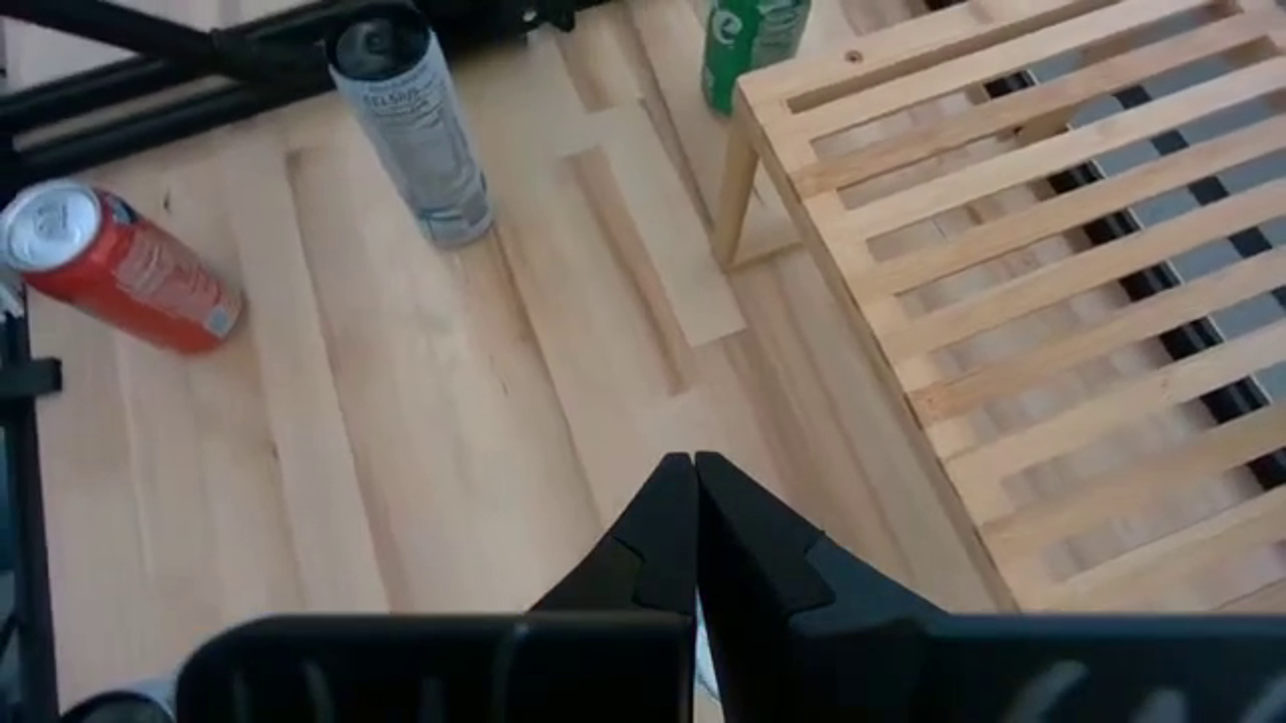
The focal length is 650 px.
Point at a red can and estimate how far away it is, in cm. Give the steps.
Pixel: (91, 254)
Edges: (96, 315), (142, 217)
Size in the image = √((142 − 96)² + (315 − 217)²) = 108 px
Physical size ≈ 6.2 cm
Distance = focal length × physical size ÷ size in the image = 650 × 6.2 ÷ 108 = 37.3 cm
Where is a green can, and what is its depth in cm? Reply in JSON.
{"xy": [748, 47], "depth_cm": 42.1}
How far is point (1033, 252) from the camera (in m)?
0.444
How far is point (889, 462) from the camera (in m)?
0.412
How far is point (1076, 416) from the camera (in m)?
0.246
